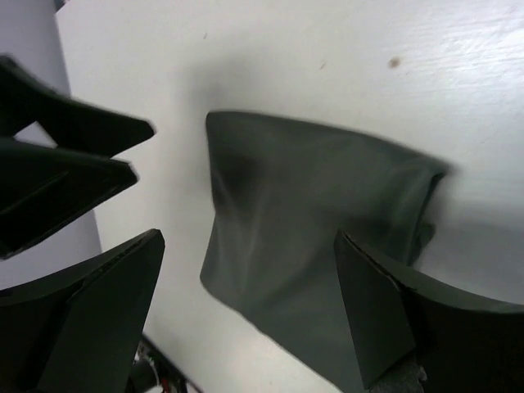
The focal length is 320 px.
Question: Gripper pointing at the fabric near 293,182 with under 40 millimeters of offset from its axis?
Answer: No.

